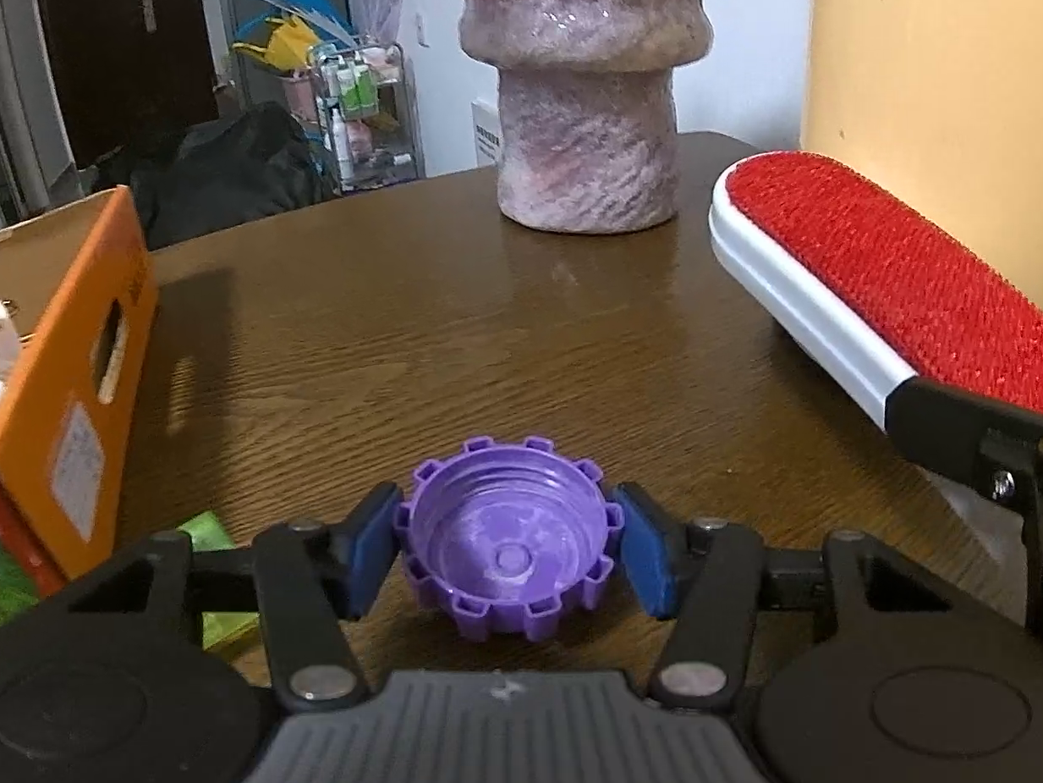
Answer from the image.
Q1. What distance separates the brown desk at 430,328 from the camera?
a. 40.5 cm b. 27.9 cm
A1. b.

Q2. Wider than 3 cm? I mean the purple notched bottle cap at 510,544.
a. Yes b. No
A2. a.

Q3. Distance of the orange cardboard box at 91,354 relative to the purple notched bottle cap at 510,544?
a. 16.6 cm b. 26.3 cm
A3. a.

